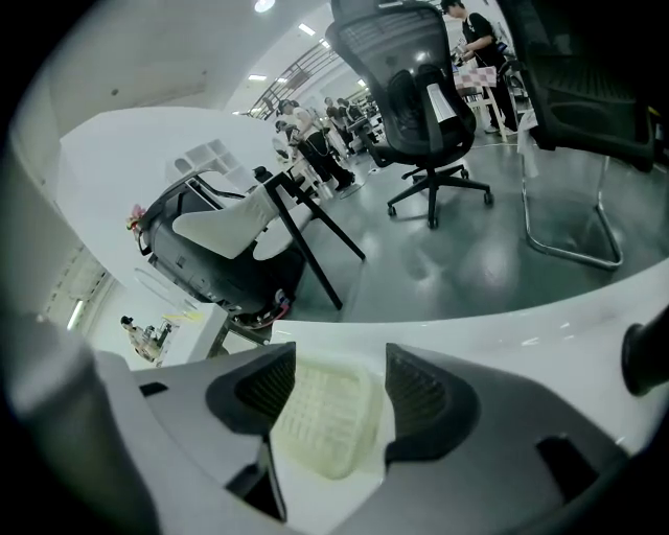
[request] From this vantage point, how far off is the spot at pixel [299, 248]? (Unit: centimeters)
[reply] 61.3 centimeters
[request] What is the distance between the camera and the spot at pixel [407, 185]? (Unit: centimeters)
[reply] 126.4 centimeters
[request] closer to camera: the spot at pixel [217, 318] or the spot at pixel [468, 212]?
[reply] the spot at pixel [217, 318]
[request] Range to the spot at pixel [438, 285]? (Unit: centimeters)
[reply] 59.3 centimeters
